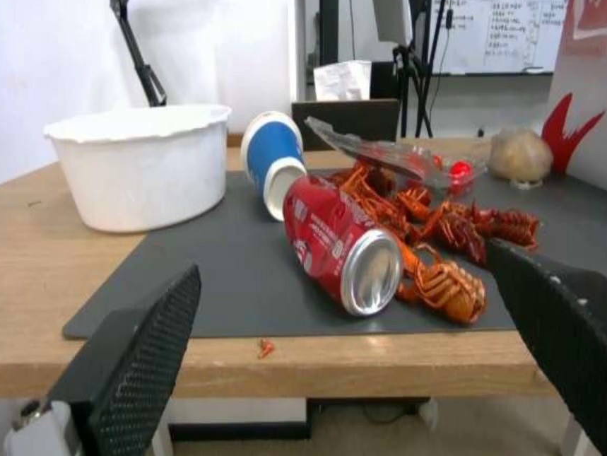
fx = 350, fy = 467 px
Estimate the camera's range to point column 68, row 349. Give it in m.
about 0.256 m
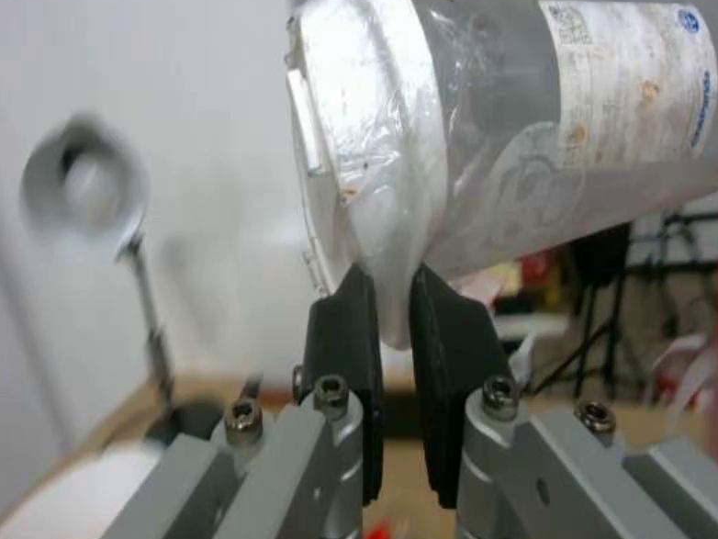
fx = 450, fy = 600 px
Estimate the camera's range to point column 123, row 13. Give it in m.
about 0.745 m
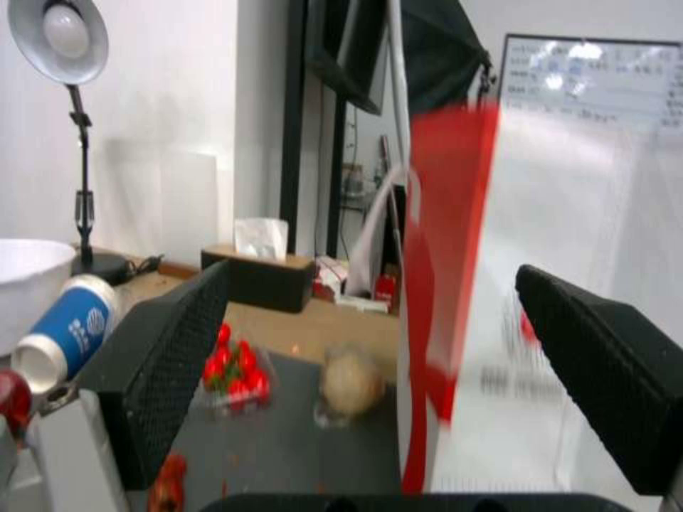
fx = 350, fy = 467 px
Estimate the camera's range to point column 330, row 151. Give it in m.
about 1.360 m
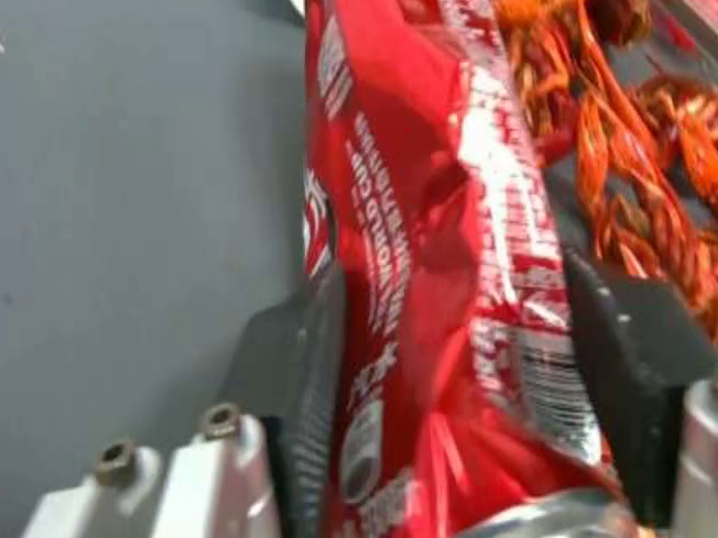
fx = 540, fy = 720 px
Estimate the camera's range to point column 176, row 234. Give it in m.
about 0.156 m
